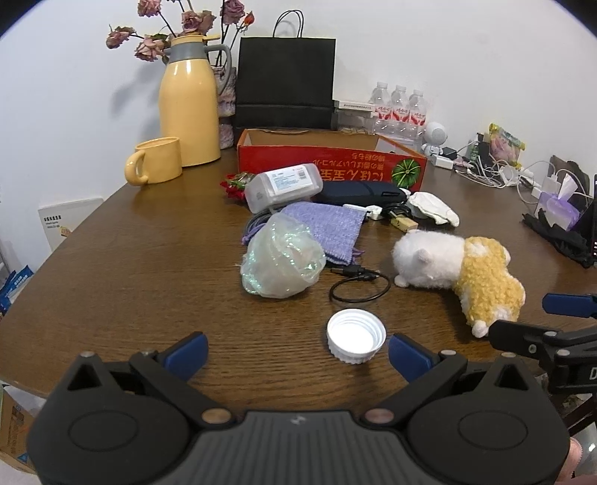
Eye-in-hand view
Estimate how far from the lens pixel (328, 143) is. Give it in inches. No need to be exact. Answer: 24 in.
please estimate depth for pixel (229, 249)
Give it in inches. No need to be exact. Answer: 11 in.
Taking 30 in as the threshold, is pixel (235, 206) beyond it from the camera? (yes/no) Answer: No.
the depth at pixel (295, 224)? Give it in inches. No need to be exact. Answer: 9 in.
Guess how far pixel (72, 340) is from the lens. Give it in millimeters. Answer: 173 mm.
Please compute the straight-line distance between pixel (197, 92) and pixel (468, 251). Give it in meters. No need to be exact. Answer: 0.57 m.
